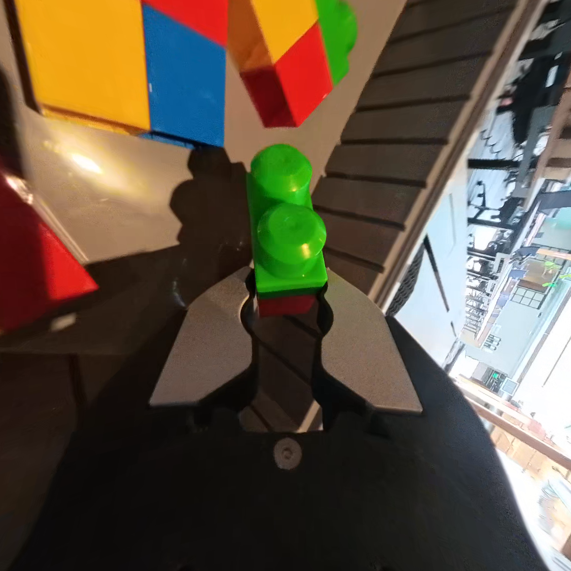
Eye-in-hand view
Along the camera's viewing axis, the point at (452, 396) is 2.6 in out.
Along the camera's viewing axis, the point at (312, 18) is 4.8 in out.
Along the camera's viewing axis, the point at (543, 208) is 125.1 in out.
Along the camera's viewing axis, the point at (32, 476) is 3.3 in out.
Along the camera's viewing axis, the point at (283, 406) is 7.1 in out.
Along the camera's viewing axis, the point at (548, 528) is 149.0 in out.
